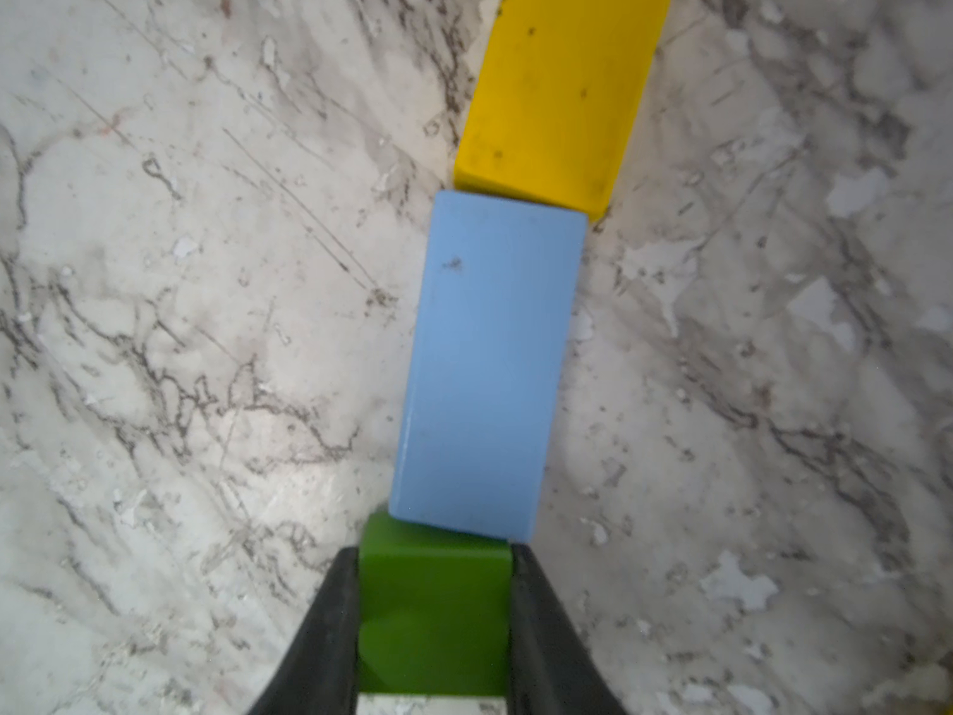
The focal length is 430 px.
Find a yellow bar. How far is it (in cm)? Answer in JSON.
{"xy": [567, 74], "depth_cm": 7.8}
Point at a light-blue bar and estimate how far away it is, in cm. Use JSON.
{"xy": [489, 364], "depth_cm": 8.2}
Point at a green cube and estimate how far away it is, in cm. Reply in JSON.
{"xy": [432, 613], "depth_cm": 8.3}
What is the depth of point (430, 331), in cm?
8.2
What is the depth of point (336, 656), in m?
0.069
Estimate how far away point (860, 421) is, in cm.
9.4
